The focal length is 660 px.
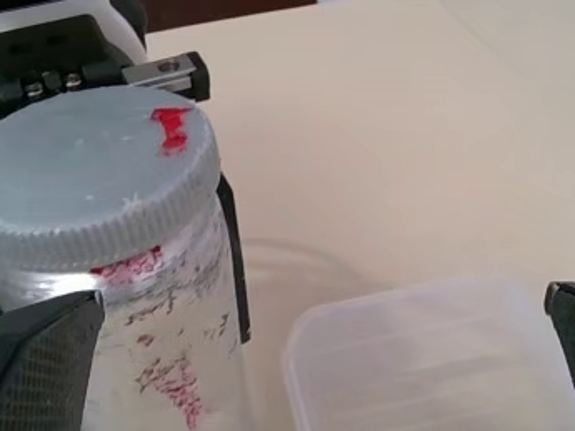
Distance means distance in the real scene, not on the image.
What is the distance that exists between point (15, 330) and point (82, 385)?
0.063 ft

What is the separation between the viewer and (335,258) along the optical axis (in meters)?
0.36

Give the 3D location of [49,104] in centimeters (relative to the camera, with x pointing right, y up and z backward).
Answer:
(-5.0, 2.3, -13.7)

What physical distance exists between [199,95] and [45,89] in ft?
0.14

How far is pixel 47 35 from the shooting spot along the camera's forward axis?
0.580 ft

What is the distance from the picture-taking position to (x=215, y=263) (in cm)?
13.4

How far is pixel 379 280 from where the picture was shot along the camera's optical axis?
1.130 feet

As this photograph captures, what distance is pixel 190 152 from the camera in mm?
121

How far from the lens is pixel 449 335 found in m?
0.31

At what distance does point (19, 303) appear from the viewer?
119 mm

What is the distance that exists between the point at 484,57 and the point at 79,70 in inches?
17.22

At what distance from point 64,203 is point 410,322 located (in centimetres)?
23.4

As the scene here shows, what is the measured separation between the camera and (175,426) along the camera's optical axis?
140 mm

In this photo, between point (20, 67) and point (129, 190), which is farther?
point (20, 67)

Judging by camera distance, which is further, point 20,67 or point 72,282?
point 20,67

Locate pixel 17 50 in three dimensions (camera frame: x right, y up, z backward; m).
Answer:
(-0.071, 0.043, -0.172)

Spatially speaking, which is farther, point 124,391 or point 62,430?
point 124,391
